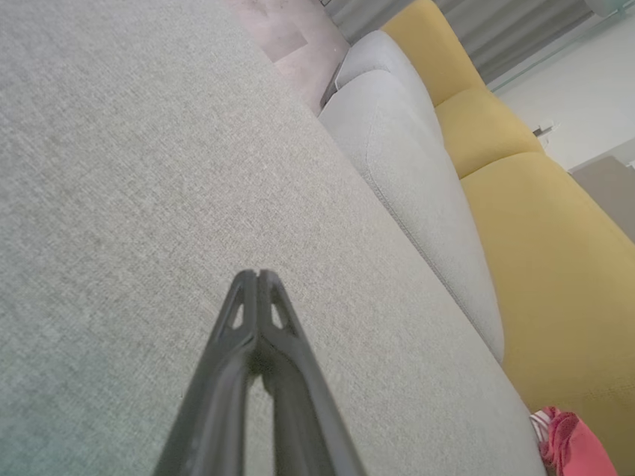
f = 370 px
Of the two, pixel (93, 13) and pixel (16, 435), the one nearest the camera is pixel (16, 435).
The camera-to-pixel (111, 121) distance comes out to 15 cm.
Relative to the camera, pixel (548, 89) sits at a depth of 263 cm.
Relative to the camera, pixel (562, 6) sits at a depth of 312 cm.
